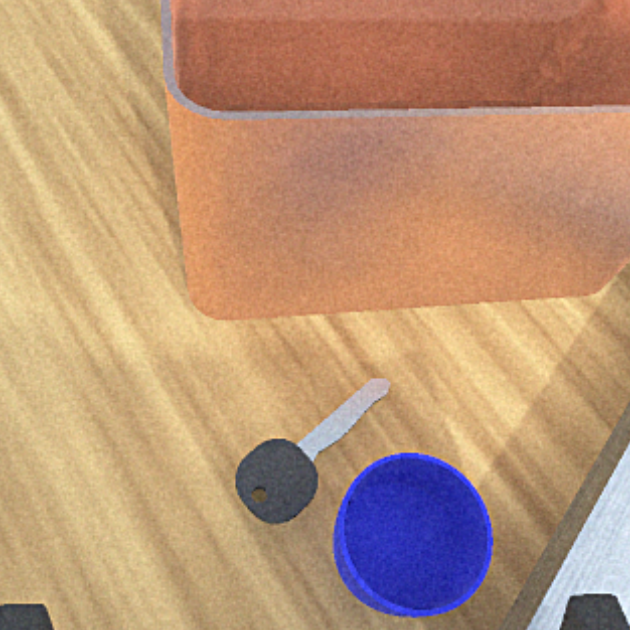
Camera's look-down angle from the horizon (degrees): 62
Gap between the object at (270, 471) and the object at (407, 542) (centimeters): 0.7
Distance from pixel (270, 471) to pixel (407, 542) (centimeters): 3.8
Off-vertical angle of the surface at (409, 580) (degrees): 90
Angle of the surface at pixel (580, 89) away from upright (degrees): 0
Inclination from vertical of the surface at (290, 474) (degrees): 90
